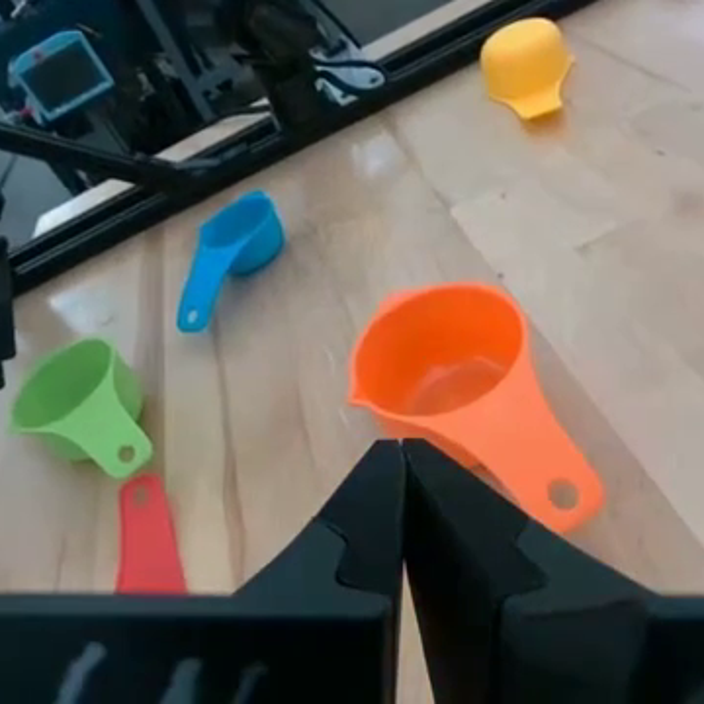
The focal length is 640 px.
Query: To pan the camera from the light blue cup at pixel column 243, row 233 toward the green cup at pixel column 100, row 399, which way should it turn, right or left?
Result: left
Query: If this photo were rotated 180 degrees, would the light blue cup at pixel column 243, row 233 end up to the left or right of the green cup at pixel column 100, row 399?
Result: left
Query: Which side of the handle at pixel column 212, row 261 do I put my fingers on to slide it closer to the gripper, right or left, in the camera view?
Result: left
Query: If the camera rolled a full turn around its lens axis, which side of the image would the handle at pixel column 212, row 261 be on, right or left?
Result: left
